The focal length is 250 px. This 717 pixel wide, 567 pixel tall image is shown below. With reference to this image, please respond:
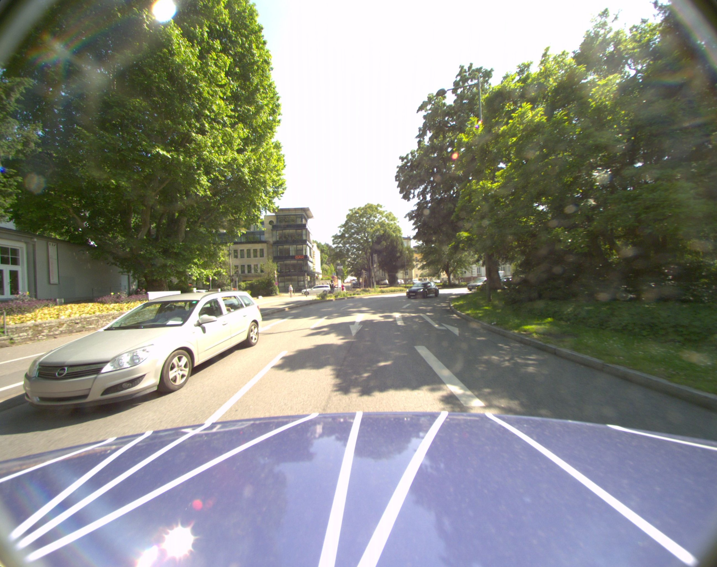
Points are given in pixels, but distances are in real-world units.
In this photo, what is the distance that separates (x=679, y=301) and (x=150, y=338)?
13046 mm

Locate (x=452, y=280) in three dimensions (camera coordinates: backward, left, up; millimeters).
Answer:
(-56043, -20608, 1398)

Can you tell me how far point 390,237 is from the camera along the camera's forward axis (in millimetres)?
53154

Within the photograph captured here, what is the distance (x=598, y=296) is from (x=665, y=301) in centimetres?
188

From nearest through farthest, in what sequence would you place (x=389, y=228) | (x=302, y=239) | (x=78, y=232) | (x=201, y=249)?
(x=78, y=232)
(x=201, y=249)
(x=302, y=239)
(x=389, y=228)

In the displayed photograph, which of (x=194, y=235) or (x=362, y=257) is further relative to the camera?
(x=362, y=257)

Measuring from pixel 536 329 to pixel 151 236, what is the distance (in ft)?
111

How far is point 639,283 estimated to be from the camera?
8.42 metres

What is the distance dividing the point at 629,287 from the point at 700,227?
10.9 feet

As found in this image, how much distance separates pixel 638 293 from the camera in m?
7.56

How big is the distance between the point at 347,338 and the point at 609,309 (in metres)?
7.38

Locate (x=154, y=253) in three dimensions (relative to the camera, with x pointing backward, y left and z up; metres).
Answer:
(-20.94, 17.08, 2.71)

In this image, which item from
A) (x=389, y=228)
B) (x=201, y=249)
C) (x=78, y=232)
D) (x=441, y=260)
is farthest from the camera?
(x=389, y=228)

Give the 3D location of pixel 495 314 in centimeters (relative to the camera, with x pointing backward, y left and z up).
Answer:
(-1015, -546, -111)

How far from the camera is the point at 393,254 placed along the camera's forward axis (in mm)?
51459

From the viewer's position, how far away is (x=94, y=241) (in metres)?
19.9

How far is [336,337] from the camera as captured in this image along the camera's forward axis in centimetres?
781

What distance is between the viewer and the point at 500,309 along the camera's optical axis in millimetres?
10950

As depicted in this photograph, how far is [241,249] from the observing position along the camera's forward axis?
53858 mm

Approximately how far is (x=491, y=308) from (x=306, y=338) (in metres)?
8.73

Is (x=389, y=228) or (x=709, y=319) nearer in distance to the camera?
(x=709, y=319)

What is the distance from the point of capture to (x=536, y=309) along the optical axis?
8.81 metres

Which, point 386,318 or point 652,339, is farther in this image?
point 386,318
